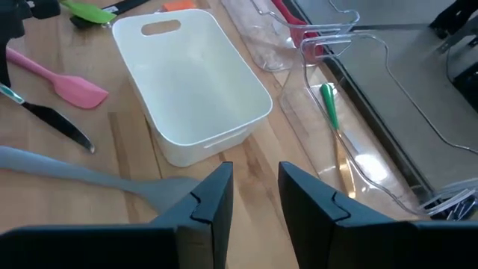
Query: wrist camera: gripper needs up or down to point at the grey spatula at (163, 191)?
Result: down
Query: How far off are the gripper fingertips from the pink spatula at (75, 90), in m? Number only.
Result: 0.319
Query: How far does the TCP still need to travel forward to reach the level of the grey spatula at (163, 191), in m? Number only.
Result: 0.149
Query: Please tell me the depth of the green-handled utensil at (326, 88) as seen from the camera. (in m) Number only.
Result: 0.440
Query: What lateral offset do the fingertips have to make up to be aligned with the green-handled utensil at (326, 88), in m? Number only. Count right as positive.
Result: 0.148
